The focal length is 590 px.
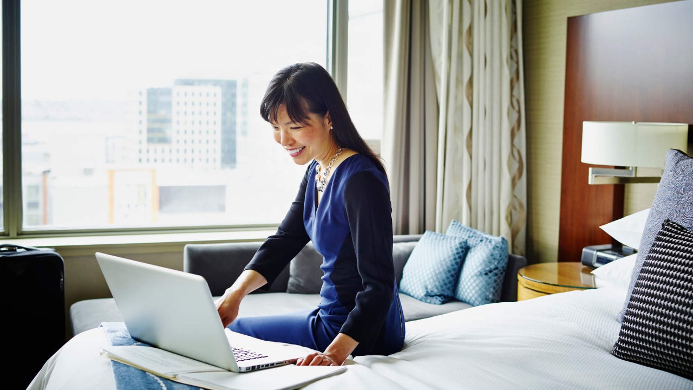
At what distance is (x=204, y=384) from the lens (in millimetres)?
1127

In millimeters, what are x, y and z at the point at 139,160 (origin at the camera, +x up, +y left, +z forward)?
(203, 1220, 3492)

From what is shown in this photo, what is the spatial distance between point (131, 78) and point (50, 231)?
0.98 metres

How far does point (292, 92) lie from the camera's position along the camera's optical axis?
5.17 feet

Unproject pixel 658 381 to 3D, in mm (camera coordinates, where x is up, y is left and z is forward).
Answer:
(-401, -674, 1276)

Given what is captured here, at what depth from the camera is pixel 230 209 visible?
3.71 meters

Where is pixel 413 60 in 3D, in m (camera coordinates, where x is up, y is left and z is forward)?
(0.83, -0.41, 3.67)

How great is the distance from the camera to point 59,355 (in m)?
1.39

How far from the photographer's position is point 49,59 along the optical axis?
326cm

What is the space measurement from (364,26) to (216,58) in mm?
958

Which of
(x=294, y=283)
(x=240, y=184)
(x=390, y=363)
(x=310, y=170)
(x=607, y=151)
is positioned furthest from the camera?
(x=240, y=184)

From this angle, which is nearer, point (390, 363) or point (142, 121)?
point (390, 363)

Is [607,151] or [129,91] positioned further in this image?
[129,91]

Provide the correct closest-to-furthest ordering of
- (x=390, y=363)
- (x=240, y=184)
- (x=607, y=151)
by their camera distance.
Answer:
(x=390, y=363) < (x=607, y=151) < (x=240, y=184)

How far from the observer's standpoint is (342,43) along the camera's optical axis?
12.2ft

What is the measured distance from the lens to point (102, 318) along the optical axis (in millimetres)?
2619

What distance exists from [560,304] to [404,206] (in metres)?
1.99

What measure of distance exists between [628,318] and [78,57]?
3088 mm

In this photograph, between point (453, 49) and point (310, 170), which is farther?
point (453, 49)

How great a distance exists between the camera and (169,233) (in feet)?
11.6

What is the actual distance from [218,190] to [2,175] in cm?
117

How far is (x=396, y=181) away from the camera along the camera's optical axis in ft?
12.0

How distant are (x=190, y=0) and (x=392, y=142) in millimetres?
1486
